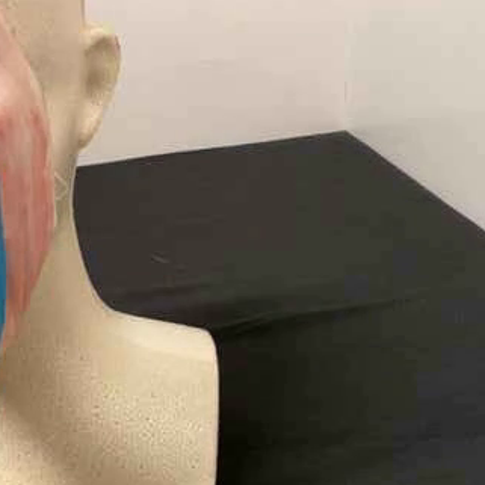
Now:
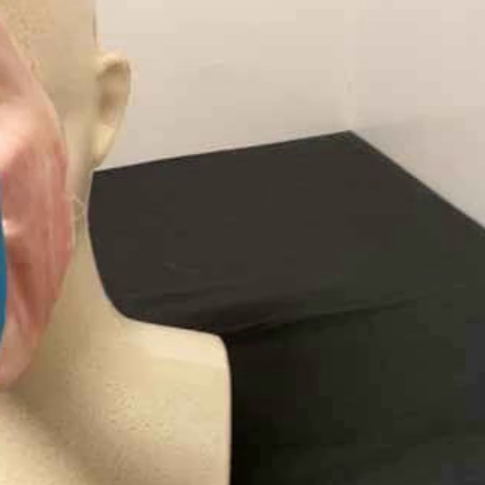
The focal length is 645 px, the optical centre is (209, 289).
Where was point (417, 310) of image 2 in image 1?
[412, 309]
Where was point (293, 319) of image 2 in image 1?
[285, 316]
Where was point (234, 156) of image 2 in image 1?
[228, 153]
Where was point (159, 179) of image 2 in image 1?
[151, 175]
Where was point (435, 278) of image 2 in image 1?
[430, 277]
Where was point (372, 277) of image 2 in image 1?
[366, 275]
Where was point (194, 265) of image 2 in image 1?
[184, 260]
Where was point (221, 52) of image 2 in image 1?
[216, 47]
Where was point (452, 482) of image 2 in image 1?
[446, 484]
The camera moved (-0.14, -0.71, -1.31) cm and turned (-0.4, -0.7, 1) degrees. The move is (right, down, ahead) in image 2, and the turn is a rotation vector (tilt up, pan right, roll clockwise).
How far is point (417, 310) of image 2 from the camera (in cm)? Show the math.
Match in image 1: (412, 309)
Lens distortion: small
Corrected for the turn = (412, 309) rotated by (0.4, 0.7, -1) degrees = (421, 301)
Disparity in y = 301 - 310 = -9 px, too small to triangulate
Depth ≈ 49.8 cm
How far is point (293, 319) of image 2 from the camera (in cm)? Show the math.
Match in image 1: (285, 316)
Lens distortion: small
Corrected for the turn = (285, 316) rotated by (0.4, 0.7, -1) degrees = (293, 310)
Disparity in y = 310 - 319 = -9 px, too small to triangulate
Depth ≈ 51.1 cm
